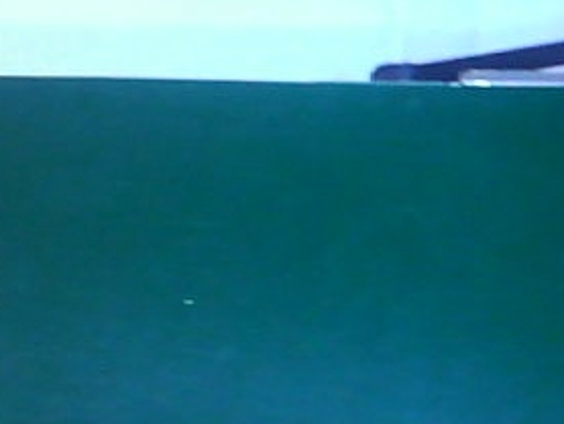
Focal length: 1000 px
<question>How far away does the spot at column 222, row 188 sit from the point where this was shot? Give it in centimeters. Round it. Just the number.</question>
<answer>32</answer>
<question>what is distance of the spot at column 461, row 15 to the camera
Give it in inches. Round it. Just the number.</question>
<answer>16</answer>
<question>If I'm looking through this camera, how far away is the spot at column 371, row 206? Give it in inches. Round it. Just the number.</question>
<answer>12</answer>
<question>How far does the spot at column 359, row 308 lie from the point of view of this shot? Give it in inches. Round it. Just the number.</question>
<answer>11</answer>
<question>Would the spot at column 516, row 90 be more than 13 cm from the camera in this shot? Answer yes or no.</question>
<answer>Yes.</answer>
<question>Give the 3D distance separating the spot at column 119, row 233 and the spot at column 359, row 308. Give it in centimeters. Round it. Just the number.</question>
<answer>8</answer>
